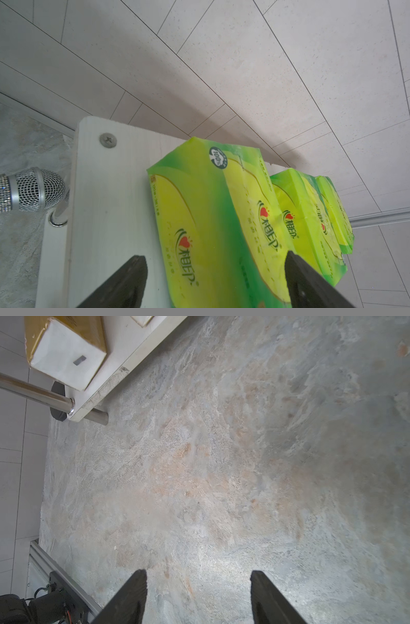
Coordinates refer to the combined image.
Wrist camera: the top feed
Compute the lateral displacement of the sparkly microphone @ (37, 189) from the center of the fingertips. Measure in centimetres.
Roughly 21.1 cm to the left.
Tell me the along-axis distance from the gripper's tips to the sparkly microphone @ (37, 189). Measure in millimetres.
Roughly 104 mm.
